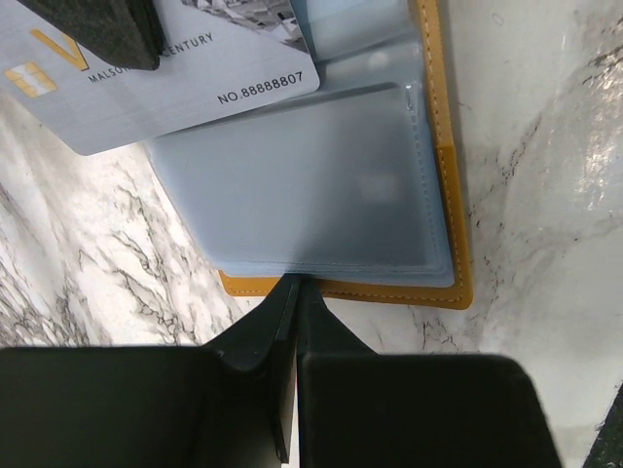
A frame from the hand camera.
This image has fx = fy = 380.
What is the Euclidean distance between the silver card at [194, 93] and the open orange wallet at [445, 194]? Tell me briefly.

Around 7.6 cm, point to point.

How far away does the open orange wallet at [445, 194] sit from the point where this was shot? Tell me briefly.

I'd say 11.0 cm.

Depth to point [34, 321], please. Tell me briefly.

28.5 cm.

